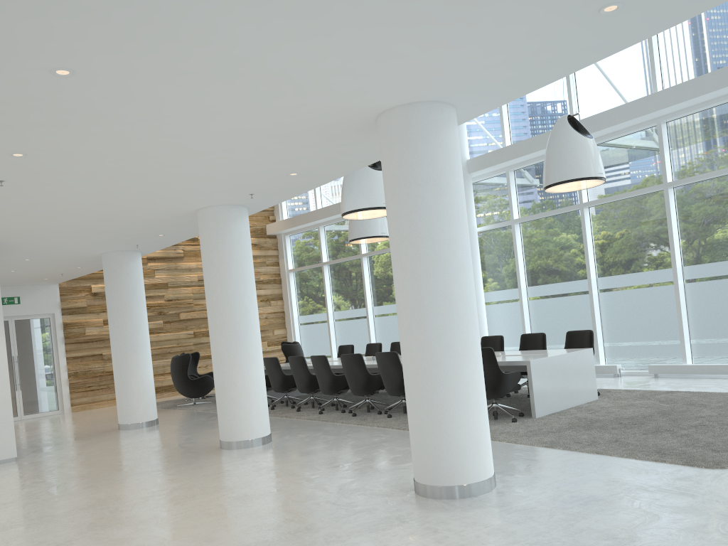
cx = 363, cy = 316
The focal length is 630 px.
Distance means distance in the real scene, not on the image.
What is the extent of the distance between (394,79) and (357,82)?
266mm

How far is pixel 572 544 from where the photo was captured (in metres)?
3.73

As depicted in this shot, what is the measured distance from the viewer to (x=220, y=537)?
4.56 meters

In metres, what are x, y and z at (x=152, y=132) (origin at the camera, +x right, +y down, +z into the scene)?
(-1.67, -1.45, 4.98)

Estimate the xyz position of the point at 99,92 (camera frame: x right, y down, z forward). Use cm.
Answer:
(-172, -146, 410)

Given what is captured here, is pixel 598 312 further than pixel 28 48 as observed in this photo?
Yes

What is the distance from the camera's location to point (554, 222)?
485 inches

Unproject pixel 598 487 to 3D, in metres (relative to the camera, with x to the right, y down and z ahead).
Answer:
(1.79, 1.30, 4.81)

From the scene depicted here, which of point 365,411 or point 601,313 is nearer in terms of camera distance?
point 365,411

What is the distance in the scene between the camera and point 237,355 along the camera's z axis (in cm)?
798

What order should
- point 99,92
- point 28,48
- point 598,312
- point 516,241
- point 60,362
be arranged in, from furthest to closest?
point 60,362 → point 516,241 → point 598,312 → point 99,92 → point 28,48

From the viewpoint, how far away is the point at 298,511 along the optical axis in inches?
197

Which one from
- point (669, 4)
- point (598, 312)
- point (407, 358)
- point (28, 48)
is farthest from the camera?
point (598, 312)

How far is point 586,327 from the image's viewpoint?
1195cm

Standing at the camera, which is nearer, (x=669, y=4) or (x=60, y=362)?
(x=669, y=4)

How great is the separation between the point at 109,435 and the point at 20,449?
1.30 m

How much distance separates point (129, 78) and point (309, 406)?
26.7ft

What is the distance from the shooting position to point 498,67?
14.3 ft

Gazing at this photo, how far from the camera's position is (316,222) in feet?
56.7

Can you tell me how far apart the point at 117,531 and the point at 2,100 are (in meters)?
3.24

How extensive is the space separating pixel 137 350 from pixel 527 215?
7.95 meters

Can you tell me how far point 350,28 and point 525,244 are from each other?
32.6ft

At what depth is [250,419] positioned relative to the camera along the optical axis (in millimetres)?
8001
